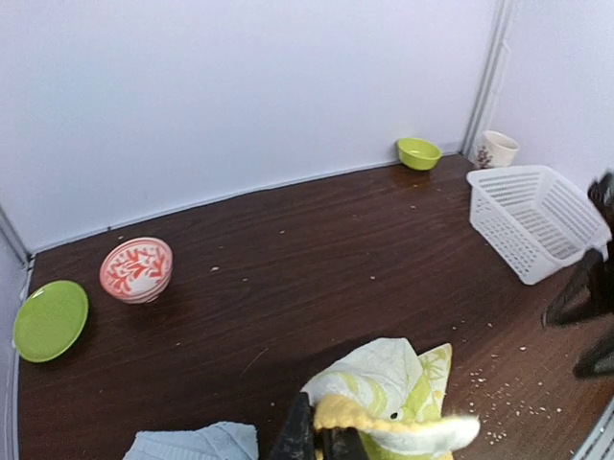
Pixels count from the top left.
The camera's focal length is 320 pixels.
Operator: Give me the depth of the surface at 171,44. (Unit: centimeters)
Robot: 42.3 cm
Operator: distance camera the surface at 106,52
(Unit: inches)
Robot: 14.9 in
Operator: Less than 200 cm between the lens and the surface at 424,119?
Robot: Yes
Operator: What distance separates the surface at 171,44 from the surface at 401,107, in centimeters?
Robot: 52.8 cm
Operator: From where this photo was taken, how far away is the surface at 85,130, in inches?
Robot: 17.2 in
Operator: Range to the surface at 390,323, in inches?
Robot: 17.5 in
